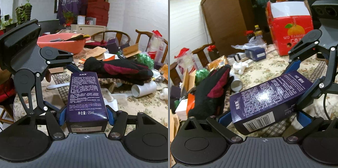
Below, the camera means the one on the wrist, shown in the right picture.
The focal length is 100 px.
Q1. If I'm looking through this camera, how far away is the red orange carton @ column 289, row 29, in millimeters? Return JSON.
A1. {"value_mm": 364}

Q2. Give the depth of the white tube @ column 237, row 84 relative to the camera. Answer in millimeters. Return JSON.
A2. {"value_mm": 300}

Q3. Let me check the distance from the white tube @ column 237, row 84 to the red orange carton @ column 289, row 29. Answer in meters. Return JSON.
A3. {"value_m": 0.327}

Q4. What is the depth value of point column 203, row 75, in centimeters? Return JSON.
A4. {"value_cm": 36.0}

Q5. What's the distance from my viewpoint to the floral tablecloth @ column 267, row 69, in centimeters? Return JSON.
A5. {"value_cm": 37.6}

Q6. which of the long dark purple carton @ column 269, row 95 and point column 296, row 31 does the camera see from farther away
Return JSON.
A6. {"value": "point column 296, row 31"}

